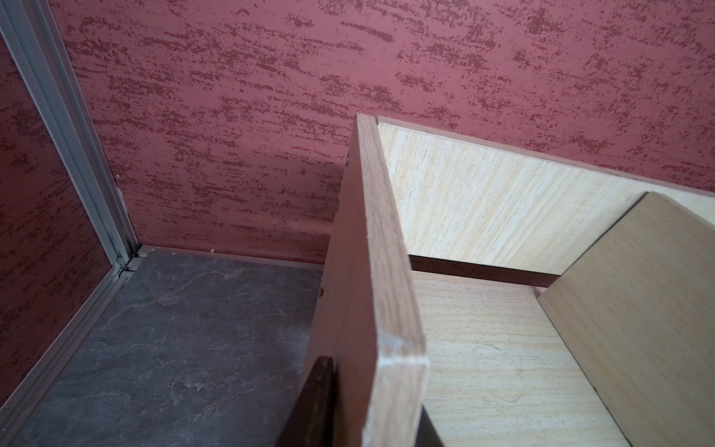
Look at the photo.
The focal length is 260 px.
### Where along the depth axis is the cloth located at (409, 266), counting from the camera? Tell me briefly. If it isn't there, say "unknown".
unknown

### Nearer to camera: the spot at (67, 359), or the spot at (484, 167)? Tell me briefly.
Closer: the spot at (484, 167)

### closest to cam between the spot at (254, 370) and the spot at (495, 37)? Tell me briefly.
The spot at (495, 37) is in front.

